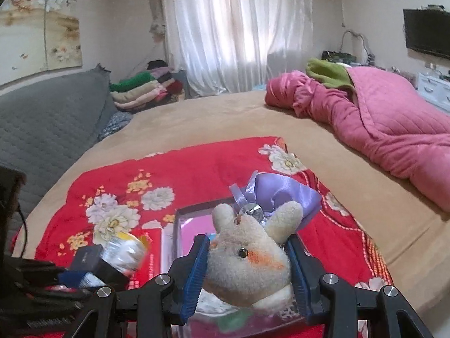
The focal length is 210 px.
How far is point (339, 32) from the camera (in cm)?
238.4
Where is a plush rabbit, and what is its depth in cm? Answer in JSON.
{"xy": [248, 266], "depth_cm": 9.5}
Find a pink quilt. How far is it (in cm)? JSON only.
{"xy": [400, 145], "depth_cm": 49.1}
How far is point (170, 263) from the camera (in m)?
0.310
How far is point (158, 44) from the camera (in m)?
2.104
